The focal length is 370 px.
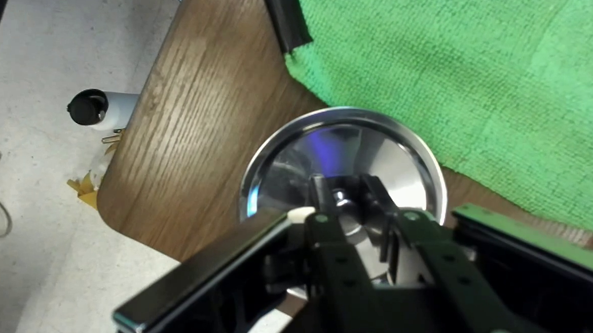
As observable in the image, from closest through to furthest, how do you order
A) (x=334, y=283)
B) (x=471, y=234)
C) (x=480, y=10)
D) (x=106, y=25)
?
(x=334, y=283) < (x=471, y=234) < (x=480, y=10) < (x=106, y=25)

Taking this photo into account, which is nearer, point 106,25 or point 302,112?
point 302,112

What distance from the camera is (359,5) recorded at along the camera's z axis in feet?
0.57

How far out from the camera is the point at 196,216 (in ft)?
0.62

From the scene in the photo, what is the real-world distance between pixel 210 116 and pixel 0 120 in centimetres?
94.0

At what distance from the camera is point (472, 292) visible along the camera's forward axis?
0.08 metres

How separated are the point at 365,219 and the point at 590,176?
12.5 cm

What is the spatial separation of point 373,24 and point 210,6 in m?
0.08

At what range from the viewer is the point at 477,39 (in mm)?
173

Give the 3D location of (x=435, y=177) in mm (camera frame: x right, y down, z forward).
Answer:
(64, 5, 173)

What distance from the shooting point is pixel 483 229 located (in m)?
0.12

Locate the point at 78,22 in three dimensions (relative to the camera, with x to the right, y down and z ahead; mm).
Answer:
(-487, -323, 817)

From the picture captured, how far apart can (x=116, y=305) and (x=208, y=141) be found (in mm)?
914

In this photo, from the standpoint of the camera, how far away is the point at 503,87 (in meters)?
0.17

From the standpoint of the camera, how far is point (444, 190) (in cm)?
17.4

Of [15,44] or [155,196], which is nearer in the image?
[155,196]

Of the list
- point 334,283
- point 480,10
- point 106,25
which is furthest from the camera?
point 106,25

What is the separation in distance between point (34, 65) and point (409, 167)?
37.62 inches

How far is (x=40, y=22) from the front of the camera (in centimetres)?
81.8

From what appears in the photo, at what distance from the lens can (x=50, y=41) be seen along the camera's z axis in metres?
0.82

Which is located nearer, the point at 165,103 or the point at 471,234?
the point at 471,234

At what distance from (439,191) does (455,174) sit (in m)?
0.02

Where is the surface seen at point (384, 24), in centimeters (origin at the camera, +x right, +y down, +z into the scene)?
(4.1, -6.6, 17.4)
